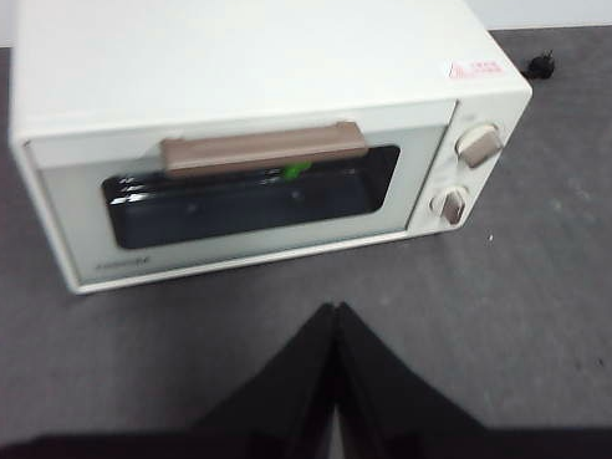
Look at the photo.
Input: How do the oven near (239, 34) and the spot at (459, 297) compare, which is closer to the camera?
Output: the oven near (239, 34)
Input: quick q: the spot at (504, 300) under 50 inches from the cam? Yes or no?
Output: yes
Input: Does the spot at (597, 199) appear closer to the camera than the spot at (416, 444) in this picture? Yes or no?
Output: no
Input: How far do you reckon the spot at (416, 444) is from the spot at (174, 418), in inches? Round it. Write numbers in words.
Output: seventeen inches
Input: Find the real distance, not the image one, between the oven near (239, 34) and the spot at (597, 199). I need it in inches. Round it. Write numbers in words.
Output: eighteen inches
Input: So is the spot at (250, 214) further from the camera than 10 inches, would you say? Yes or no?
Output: yes
